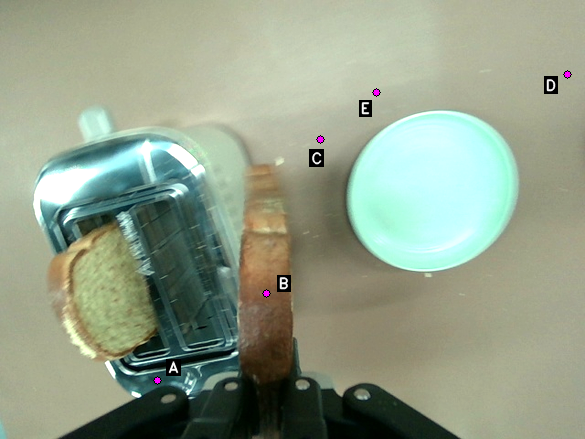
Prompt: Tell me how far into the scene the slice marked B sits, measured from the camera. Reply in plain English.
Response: Looks like 4.6 in.

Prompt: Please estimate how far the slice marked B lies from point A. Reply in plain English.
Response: 10.8 in

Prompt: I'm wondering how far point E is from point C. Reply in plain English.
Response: Roughly 3.4 in in a straight line.

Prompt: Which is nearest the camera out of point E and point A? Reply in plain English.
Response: Point A, I think.

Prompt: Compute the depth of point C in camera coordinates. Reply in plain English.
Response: Close to 17.3 in.

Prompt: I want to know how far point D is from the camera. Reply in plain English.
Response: 16.0 in or so.

